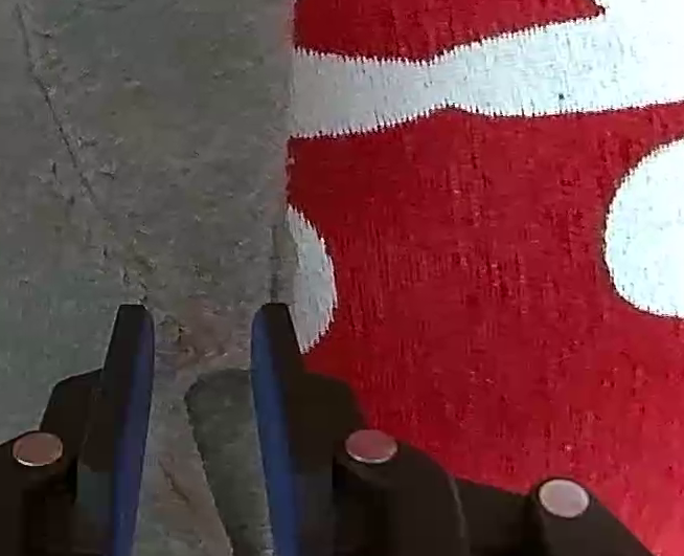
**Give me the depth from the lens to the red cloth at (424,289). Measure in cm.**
Somewhere near 19.1 cm.

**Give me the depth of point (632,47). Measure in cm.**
Somewhere near 17.6 cm.

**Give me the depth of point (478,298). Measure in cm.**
Somewhere near 19.0 cm.

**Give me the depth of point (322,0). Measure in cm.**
Somewhere near 18.3 cm.

